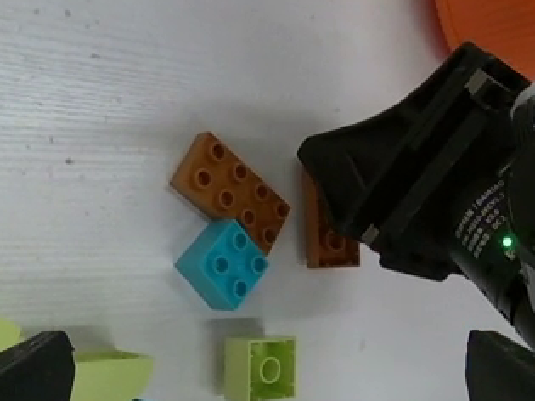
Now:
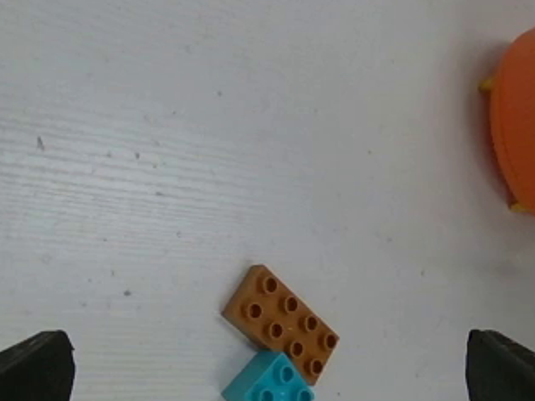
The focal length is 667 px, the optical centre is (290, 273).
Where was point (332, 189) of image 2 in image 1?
[275, 54]
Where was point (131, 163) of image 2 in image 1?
[61, 21]
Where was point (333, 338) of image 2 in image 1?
[285, 208]
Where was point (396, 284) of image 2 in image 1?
hidden
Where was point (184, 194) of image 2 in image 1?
[121, 56]
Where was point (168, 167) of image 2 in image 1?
[102, 26]
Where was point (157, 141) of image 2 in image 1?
out of view
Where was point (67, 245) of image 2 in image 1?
out of view
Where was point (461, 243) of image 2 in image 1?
hidden
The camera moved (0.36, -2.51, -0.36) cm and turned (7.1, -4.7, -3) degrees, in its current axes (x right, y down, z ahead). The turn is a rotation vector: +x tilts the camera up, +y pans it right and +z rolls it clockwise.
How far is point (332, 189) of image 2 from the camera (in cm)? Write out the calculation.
In image 1: (275, 54)
Lens distortion: small
Without the rotation = (275, 54) rotated by (-7.1, 4.7, 3) degrees = (338, 143)
Disparity in y = 143 - 189 = -46 px
Pixels from centre = 143 - 273 = -130 px
Depth = (focal length * move down - pixels from centre * move ahead) / disparity = (667 * (-2.51) - (-130) * (-0.36)) / (-46) = (-1674.17 - 46.8) / (-46) = -1720.97 / (-46) = 37.4 cm
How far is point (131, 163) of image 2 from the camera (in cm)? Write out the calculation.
In image 1: (61, 21)
Lens distortion: small
Without the rotation = (61, 21) rotated by (-7.1, 4.7, 3) degrees = (139, 107)
Disparity in y = 107 - 163 = -56 px
Pixels from centre = 107 - 273 = -166 px
Depth = (focal length * move down - pixels from centre * move ahead) / disparity = (667 * (-2.51) - (-166) * (-0.36)) / (-56) = (-1674.17 - 59.76) / (-56) = -1733.93 / (-56) = 31.0 cm
